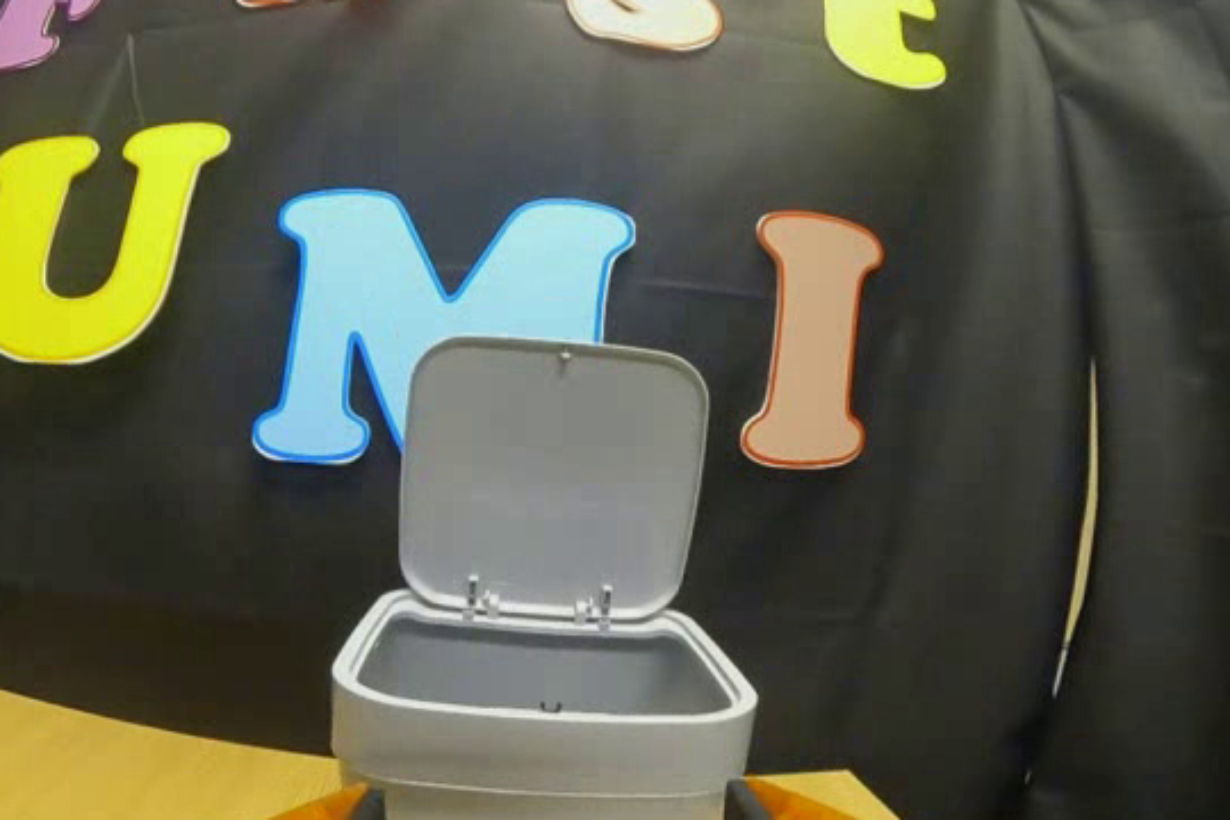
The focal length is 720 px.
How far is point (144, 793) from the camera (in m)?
0.551
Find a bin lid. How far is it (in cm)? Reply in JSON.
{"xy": [550, 422], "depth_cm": 45.2}
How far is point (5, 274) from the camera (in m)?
0.577
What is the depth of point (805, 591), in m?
0.762
